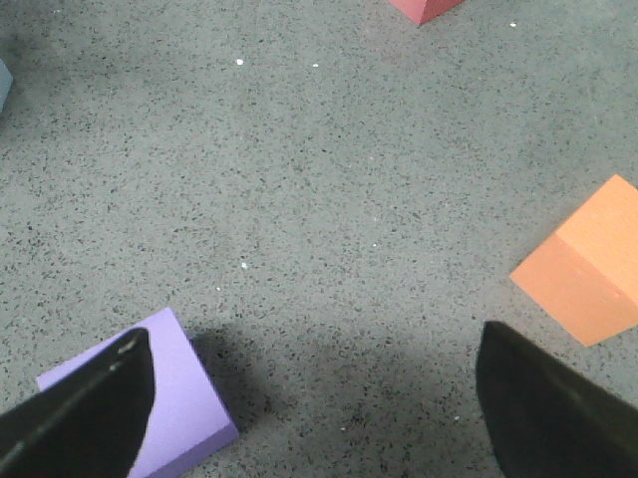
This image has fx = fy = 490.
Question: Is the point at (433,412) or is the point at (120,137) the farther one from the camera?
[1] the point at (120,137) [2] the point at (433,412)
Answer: 1

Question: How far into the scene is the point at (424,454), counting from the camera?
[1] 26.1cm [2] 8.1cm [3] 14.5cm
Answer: 1

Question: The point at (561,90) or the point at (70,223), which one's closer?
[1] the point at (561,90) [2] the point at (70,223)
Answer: 2

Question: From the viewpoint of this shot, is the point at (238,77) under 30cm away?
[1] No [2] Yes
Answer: 1

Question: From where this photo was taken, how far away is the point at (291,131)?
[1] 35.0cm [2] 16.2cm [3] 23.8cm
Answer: 1

